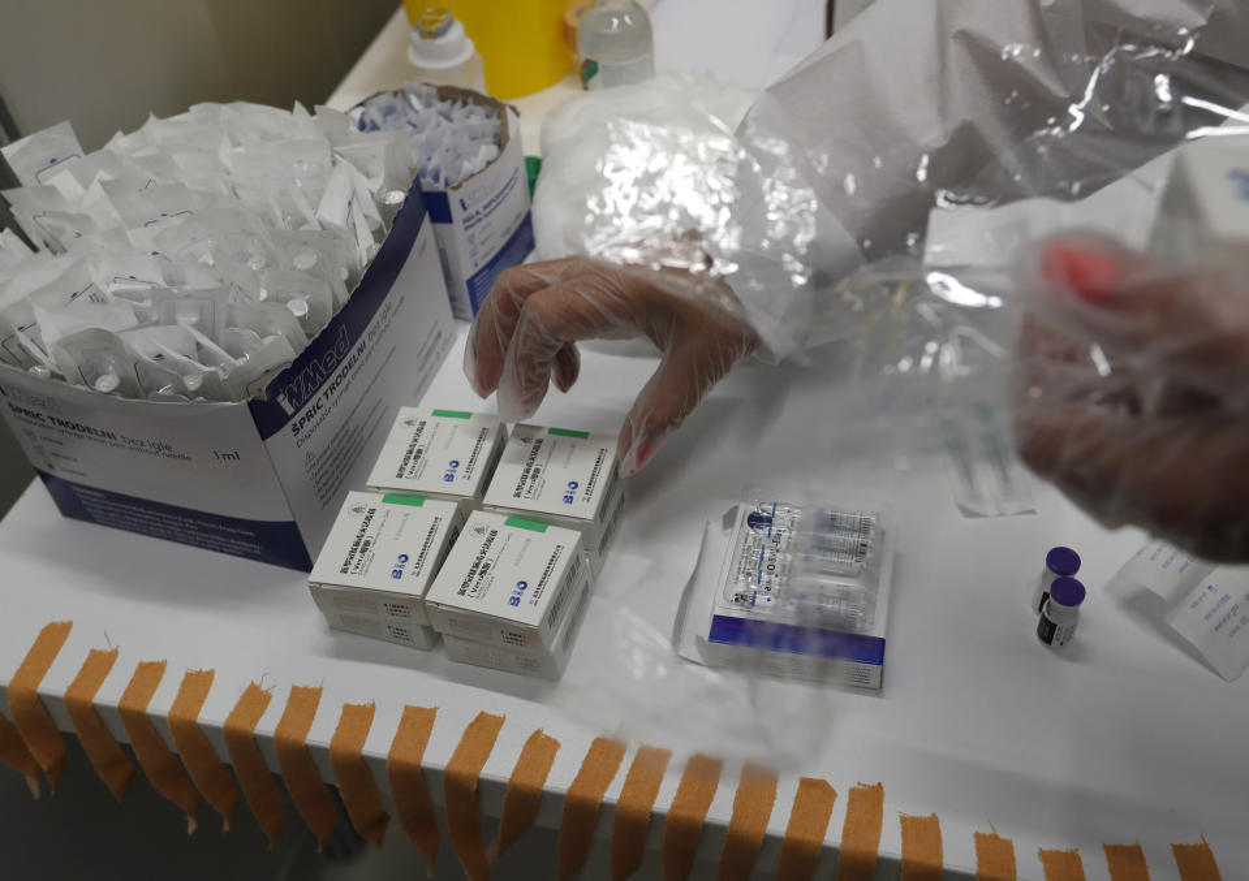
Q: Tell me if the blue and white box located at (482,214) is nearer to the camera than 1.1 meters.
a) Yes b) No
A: a
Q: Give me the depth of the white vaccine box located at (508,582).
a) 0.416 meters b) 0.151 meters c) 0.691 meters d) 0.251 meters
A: c
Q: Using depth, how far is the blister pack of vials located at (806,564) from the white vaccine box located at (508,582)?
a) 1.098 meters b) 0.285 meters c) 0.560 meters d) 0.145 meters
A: d
